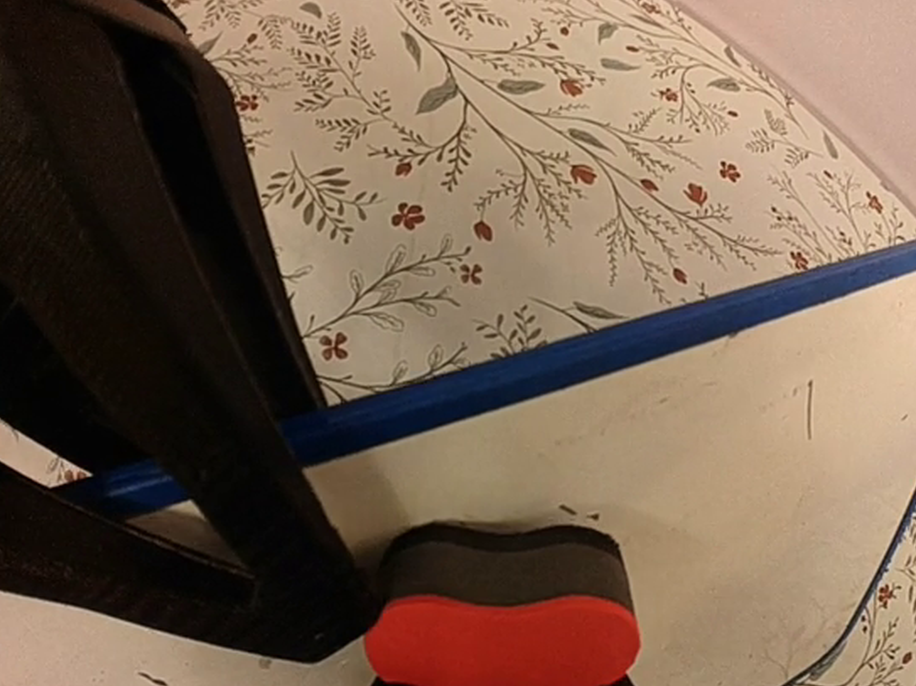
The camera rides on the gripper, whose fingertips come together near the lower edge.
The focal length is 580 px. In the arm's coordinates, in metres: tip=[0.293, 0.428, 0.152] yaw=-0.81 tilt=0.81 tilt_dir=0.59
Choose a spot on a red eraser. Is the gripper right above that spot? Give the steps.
Red eraser: pixel (501, 643)
Where the gripper would land: (501, 661)
Error right in the image ≈ -0.004 m
Error up in the image ≈ 0.007 m
Image right, in the arm's axes = (cos(yaw), sin(yaw)) = (cos(-0.81), sin(-0.81)) = (0.689, -0.724)
Image up, in the arm's axes = (-sin(yaw), cos(yaw)) = (0.724, 0.689)
Move = error right · image right + error up · image up = -0.004 · (0.689, -0.724) + 0.007 · (0.724, 0.689) = (0.002, 0.008) m
Target = tip + move = (0.293, 0.428) + (0.002, 0.008) = (0.295, 0.436) m
Length of the move = √(0.002² + 0.008²) = 0.008 m
Lined up (within 0.02 m)? 0.008 < 0.02, so yes
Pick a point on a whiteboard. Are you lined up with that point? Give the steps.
Whiteboard: pixel (711, 454)
Where the gripper would land: (501, 661)
Error right in the image ≈ 0.037 m
Error up in the image ≈ 0.036 m
Image right, in the arm's axes = (cos(yaw), sin(yaw)) = (cos(-0.81), sin(-0.81)) = (0.689, -0.724)
Image up, in the arm's axes = (-sin(yaw), cos(yaw)) = (0.724, 0.689)
Move = error right · image right + error up · image up = 0.037 · (0.689, -0.724) + 0.036 · (0.724, 0.689) = (0.052, -0.002) m
Target = tip + move = (0.293, 0.428) + (0.052, -0.002) = (0.345, 0.426) m
Length of the move = √(0.052² + (-0.002)²) = 0.052 m
Lined up (within 0.02 m)? 0.052 ≥ 0.02, so no
